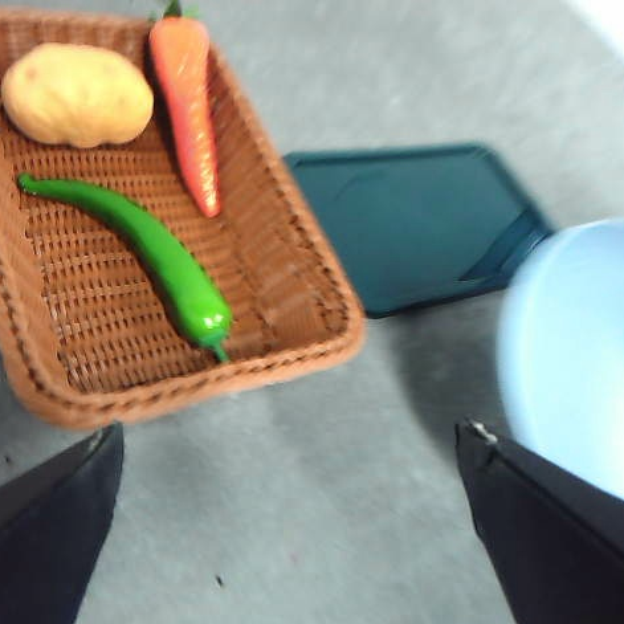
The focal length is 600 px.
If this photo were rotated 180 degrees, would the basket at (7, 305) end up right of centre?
yes
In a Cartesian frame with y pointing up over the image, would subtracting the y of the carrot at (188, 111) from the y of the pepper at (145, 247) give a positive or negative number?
negative
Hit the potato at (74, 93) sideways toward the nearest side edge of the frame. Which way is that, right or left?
left
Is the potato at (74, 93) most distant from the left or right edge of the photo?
right
